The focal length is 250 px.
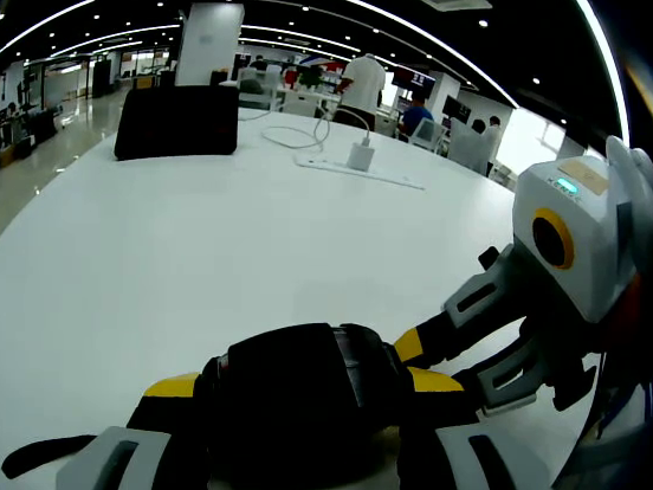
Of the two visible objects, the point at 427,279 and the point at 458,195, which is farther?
the point at 458,195

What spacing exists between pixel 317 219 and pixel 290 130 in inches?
18.02

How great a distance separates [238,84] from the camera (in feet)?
7.59

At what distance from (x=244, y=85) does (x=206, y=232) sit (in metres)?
2.92

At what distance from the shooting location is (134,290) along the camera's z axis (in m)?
0.15

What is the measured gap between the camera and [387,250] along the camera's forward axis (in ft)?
0.94

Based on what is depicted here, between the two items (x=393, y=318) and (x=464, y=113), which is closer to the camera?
(x=393, y=318)

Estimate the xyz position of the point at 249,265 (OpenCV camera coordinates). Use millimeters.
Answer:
(-67, 18, 211)

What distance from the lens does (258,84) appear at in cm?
238.2

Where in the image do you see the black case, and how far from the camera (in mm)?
(305,397), 64 mm

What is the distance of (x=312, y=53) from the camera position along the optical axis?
16.512 feet

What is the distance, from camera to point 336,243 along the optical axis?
272mm

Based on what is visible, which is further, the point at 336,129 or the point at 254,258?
the point at 336,129

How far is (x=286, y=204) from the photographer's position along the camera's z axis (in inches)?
12.19

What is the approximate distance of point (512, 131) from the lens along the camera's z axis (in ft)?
13.65

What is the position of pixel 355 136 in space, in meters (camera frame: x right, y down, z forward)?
(0.103, -0.375, 0.810)

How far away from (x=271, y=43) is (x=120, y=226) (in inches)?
269.39

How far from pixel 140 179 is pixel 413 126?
3239 mm
